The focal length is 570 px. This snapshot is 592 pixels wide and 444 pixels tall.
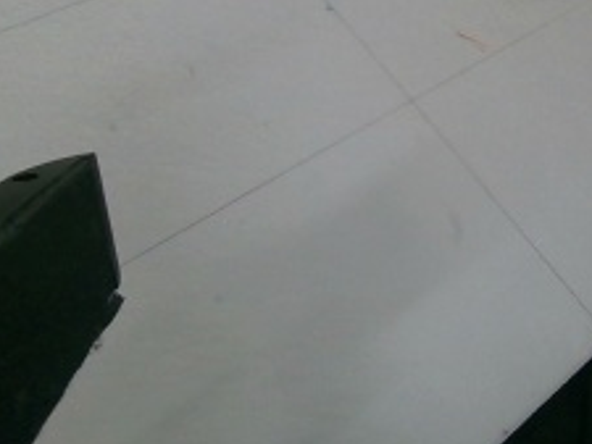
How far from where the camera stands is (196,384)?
0.531 feet

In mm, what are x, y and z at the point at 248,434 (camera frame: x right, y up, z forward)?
(-12, -58, 158)

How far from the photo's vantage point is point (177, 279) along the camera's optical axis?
174 mm

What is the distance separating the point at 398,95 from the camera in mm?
208

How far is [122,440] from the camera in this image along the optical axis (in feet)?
0.508

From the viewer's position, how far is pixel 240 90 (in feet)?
0.664

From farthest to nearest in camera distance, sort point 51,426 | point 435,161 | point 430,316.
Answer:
1. point 435,161
2. point 430,316
3. point 51,426

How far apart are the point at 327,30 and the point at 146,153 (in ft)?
0.272

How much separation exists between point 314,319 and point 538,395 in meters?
0.074

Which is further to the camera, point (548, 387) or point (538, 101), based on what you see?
point (538, 101)

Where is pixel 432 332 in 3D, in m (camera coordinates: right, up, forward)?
(0.043, -0.034, 0.174)

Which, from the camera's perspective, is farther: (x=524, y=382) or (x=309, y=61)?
(x=309, y=61)

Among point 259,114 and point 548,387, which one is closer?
point 548,387

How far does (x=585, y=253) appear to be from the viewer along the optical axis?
19.0cm

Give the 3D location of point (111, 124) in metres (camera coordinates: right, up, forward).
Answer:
(-0.058, 0.031, 0.192)

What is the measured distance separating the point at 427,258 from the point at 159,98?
0.341 ft

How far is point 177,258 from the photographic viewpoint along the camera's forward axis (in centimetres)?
17.6

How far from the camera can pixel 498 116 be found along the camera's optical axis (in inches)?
8.25

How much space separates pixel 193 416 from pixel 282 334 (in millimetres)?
33

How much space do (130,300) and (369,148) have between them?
0.301 ft

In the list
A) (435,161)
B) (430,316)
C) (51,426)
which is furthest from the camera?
(435,161)

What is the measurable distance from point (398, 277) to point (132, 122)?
10.0 centimetres

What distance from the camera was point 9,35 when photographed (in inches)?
7.94
